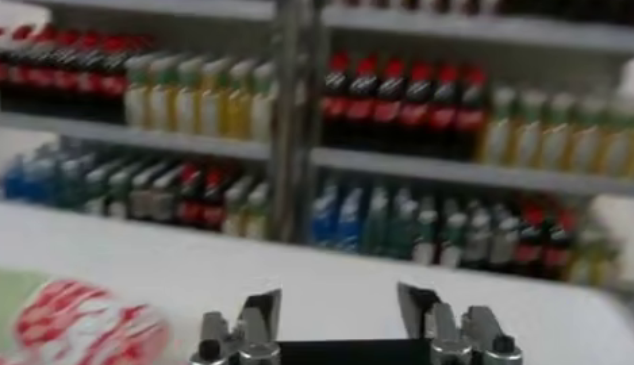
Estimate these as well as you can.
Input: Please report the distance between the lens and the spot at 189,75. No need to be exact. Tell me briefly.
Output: About 1223mm from the camera.
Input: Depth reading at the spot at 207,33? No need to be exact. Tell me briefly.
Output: Depth: 1475mm.
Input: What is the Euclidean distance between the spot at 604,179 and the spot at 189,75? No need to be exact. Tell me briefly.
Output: Straight line: 1104mm.
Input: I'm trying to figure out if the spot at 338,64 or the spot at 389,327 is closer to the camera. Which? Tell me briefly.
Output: The spot at 389,327 is nearer the lens.
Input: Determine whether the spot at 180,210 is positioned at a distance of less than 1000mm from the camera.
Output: No
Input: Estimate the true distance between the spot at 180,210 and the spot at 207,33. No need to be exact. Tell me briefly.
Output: I'd say 583mm.
